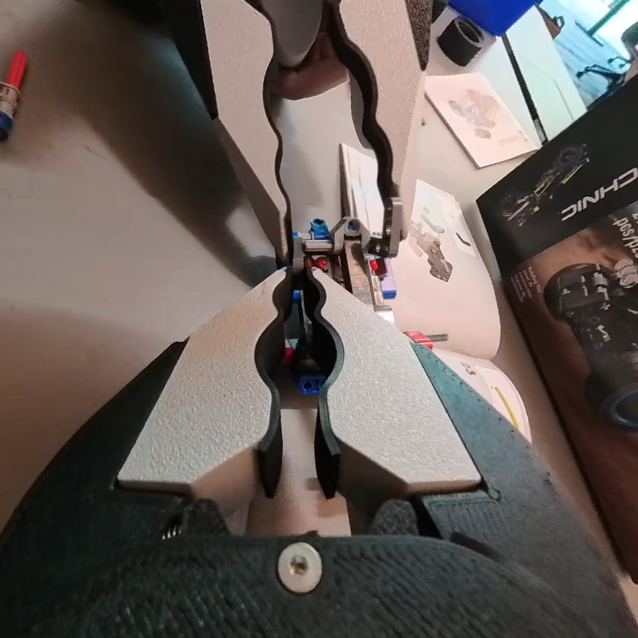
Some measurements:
**What distance separates pixel (165, 90) from pixel (201, 387)? Use millimeters.**
186 millimetres

**What distance separates pixel (150, 65) from pixel (82, 18)? Use millimeters.**
38 millimetres

**What distance separates pixel (209, 227) from pixel (143, 436)? Use millimeters.**
126 millimetres

**How much more distant from the viewpoint is pixel (82, 18) than pixel (201, 387)? Use millimeters.**
101 millimetres

**Determine whether pixel (370, 82) is located at a distance greater than 100 millimetres from the camera. Answer yes or no.**
Yes

**When you look at this picture and think about how far things are from the camera, which would you say is nearer, pixel (143, 436) or pixel (209, 227)?**
Pixel (143, 436)

**Check whether the distance from the camera to pixel (165, 90) is below 320 millimetres. Answer yes or no.**
Yes

